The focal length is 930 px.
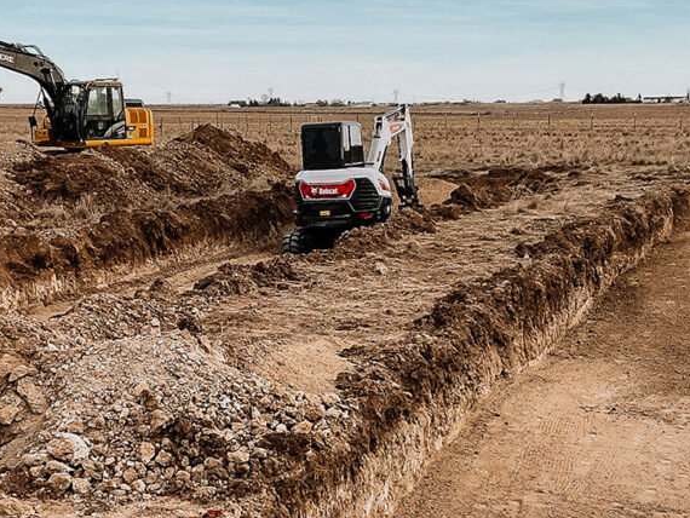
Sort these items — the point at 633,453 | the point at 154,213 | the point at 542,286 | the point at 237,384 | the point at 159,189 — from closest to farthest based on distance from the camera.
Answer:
the point at 237,384
the point at 633,453
the point at 542,286
the point at 154,213
the point at 159,189

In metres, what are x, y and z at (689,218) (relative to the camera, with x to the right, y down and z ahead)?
(7.95, -0.92, 21.79)

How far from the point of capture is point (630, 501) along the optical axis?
804cm

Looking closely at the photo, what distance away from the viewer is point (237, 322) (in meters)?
11.2

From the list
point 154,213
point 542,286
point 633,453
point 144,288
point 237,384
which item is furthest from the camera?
point 154,213

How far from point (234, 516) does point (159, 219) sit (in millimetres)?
12695

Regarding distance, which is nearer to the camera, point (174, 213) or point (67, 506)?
point (67, 506)

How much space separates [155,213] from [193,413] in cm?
1181

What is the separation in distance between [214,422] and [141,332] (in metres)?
3.32

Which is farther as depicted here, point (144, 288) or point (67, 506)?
point (144, 288)

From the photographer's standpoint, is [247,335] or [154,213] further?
[154,213]

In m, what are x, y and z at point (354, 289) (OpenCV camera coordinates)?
(0.13, 0.44, 13.16)

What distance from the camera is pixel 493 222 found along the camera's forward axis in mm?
19476

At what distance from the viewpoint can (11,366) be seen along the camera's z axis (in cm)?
841

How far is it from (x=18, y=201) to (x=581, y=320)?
37.2ft

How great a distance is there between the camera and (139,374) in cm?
747

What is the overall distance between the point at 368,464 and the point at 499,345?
3.89 m

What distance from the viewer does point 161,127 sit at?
5550 centimetres

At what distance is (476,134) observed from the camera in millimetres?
50244

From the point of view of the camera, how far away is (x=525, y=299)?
12.0 metres

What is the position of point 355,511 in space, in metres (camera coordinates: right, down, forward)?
(0.08, 2.00, 7.30)

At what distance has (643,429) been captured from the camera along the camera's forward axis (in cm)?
969

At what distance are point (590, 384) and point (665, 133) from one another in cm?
3835
